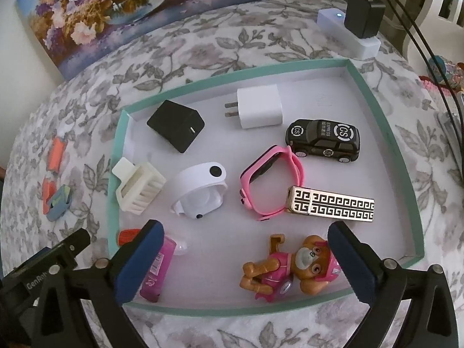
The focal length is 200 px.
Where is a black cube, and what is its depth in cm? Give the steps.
Location: (178, 123)
Opposite edges: (164, 138), (189, 107)
Size in the image = sqrt((189 - 164)**2 + (138 - 107)**2) = 40 px
Physical size ~ 4.0 cm
Distance = focal length * physical size / size in the image = 200 * 4.0 / 40 = 20.0 cm
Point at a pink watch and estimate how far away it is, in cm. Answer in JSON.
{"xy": [266, 160], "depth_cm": 16.7}
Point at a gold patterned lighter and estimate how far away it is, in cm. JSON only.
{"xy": [305, 201], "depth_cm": 14.2}
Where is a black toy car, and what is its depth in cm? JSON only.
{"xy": [320, 137], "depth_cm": 16.2}
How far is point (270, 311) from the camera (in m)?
0.12
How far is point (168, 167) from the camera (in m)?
0.20
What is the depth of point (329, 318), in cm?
12.7
